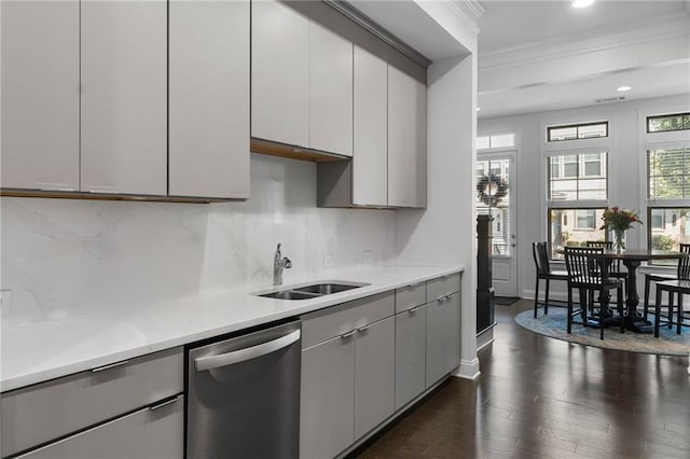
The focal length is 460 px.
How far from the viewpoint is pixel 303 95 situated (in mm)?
2543

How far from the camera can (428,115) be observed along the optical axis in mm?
3980

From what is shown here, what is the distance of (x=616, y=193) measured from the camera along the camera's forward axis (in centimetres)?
680

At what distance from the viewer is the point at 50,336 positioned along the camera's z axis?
154 cm

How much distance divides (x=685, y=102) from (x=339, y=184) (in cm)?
586

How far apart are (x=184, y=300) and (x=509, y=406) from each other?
232 cm

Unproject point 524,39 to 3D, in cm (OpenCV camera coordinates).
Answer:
(180, -190, 461)

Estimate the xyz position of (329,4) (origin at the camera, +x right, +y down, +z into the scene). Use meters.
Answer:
(-0.09, -1.34, 2.75)

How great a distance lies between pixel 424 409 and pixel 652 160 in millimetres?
5599

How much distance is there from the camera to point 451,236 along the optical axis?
3.85 m

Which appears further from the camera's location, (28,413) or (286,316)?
(286,316)

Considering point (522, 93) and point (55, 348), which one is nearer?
point (55, 348)

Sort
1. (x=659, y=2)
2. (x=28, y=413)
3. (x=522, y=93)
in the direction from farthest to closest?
(x=522, y=93) → (x=659, y=2) → (x=28, y=413)

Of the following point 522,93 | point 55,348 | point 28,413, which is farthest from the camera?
point 522,93

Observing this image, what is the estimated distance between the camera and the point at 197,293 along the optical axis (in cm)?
235

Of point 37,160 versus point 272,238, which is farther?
point 272,238

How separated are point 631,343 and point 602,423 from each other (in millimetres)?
2291

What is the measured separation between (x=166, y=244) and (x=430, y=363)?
202 cm

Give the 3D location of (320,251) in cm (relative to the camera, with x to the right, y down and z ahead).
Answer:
(-17, 16, 326)

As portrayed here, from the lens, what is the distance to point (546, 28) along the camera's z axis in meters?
4.35

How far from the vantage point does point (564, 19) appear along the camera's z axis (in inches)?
164

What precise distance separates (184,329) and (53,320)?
0.56 m

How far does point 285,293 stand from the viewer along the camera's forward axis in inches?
105
